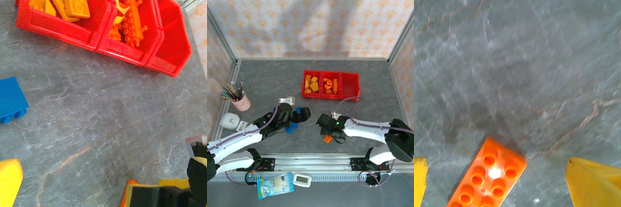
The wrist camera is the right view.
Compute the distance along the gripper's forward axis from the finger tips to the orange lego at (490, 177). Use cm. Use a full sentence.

The orange lego at (490, 177) lies ahead of the gripper tips, along the gripper axis, by 1 centimetre.

